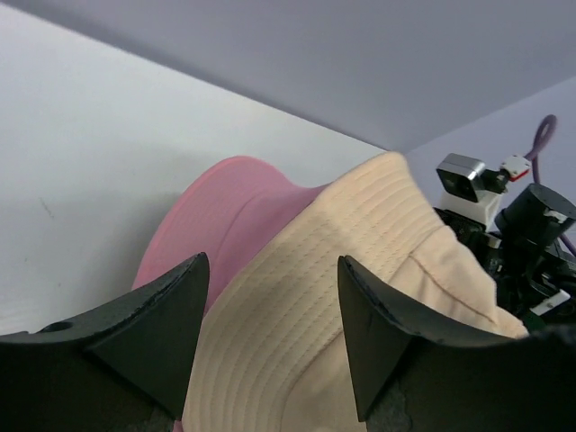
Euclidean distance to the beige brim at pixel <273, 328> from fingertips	4.5 centimeters.
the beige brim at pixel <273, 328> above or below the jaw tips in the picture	Below.
